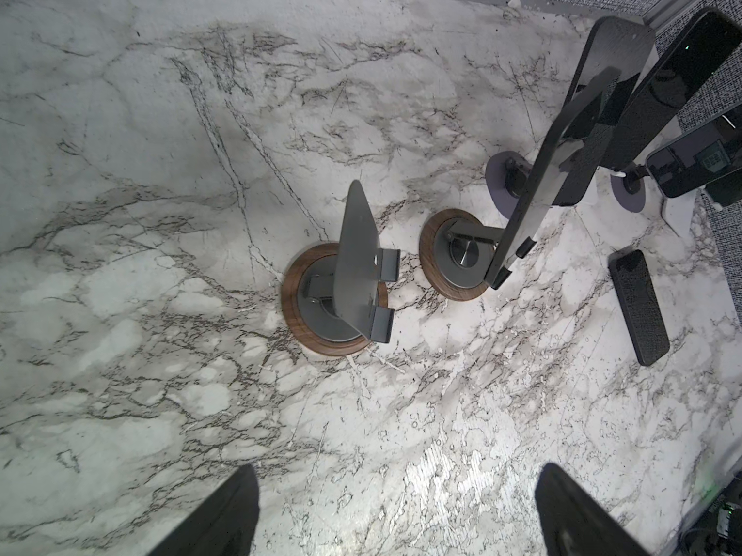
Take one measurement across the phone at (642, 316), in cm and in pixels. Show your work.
Physical size ≈ 14.4 cm
Opposite edges: (624, 255), (656, 360)
Apparent size = √((656 - 624)² + (360 - 255)²) = 110 px
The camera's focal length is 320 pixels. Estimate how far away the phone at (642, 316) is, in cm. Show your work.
Depth = focal length · physical size / apparent size = 320 · 14.4 / 110 = 41.9 cm
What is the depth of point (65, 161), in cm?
22.5
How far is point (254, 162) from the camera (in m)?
0.276
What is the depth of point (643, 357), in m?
0.441
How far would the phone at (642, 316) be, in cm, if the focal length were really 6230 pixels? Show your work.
Depth = focal length · physical size / apparent size = 6230 · 14.4 / 110 = 815.6 cm
